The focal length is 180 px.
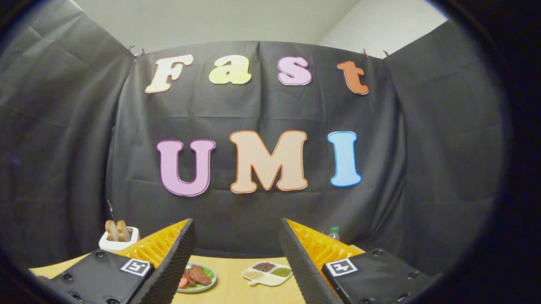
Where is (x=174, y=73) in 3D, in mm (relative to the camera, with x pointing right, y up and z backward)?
(-543, 540, -860)

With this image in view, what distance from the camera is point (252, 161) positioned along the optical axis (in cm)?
79.3

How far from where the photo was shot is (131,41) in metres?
1.261

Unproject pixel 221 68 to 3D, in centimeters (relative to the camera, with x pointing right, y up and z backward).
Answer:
(-25.7, 54.5, -88.6)

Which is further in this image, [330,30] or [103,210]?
[330,30]

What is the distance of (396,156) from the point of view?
2.612ft

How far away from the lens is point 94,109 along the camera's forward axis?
2.014ft

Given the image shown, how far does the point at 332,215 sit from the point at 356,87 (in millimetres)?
798

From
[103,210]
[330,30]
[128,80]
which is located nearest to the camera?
[103,210]

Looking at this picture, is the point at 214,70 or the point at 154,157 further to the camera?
the point at 214,70

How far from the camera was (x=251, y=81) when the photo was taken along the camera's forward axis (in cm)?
87.4

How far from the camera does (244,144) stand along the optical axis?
80.3cm

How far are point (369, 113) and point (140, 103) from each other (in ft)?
4.187

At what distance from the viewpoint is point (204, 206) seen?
2.420ft

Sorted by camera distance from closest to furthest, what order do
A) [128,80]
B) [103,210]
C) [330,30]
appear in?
[103,210] < [128,80] < [330,30]

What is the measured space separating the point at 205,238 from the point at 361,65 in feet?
4.797

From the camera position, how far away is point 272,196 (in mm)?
774

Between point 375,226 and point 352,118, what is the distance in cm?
65.6

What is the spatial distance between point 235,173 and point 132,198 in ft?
1.863

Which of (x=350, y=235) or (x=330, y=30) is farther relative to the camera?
(x=330, y=30)

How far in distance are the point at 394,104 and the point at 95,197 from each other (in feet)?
5.843

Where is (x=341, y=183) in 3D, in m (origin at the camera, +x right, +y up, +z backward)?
(0.336, -0.164, -0.797)

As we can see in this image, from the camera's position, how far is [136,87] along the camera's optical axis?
803mm
